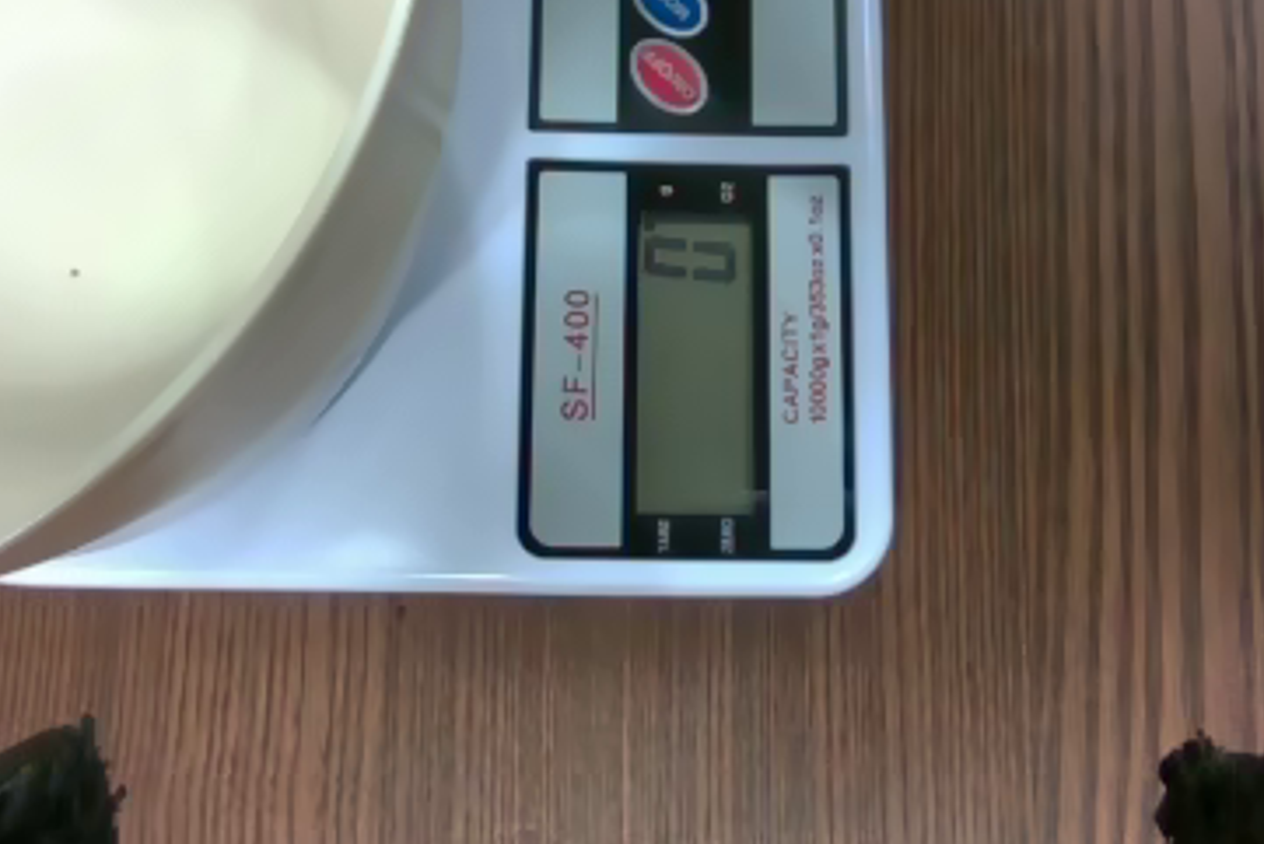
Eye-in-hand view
the scale located at [600, 432]–the display located at [691, 250] distance (cm) = 3.5
the display grasp width (cm) = 1.9
true length of the display (cm) = 5.1
